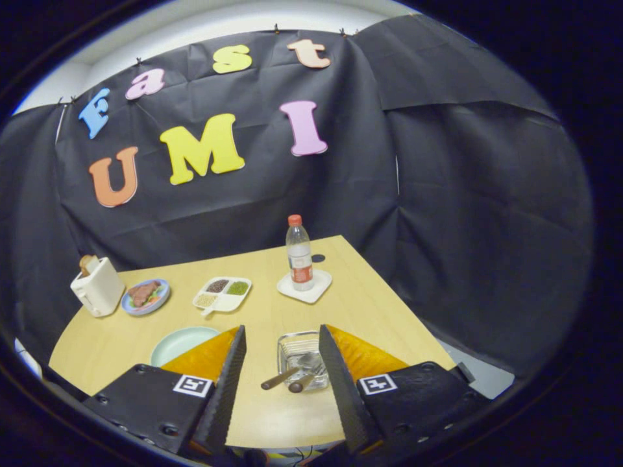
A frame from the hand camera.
Query: What's the z-distance of the bottle at (300, 255) from the camera?
Result: 0.496 metres
Query: Please estimate how far the pale green plate at (180, 342) lies from the desk at (263, 314).
Result: 0.227 metres
Query: What's the range from the camera to the spot at (402, 353)?
Result: 0.316 metres
Query: So how much further back is the spot at (403, 260) than the pale green plate at (180, 342), then?
Result: 0.683 metres
Query: Estimate the distance from the camera to the desk at (263, 314).
Result: 0.473 metres
Query: how about the spot at (228, 319), is it farther than 0.3 metres from the camera
Write 1 for yes and 0 for no.
Result: 1
